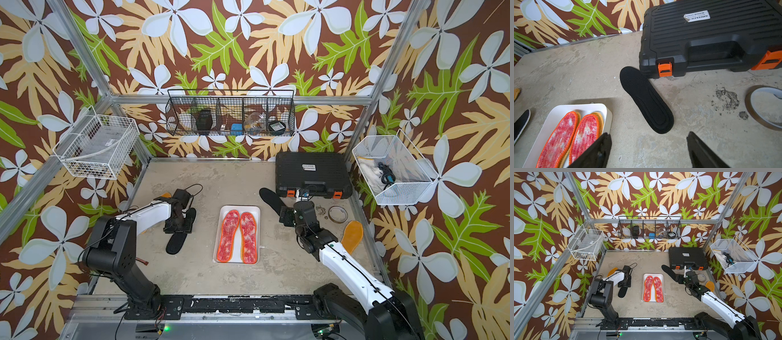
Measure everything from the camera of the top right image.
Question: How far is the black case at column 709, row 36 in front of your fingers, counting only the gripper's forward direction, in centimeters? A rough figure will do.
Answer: 20 cm

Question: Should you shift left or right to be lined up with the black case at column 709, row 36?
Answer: right

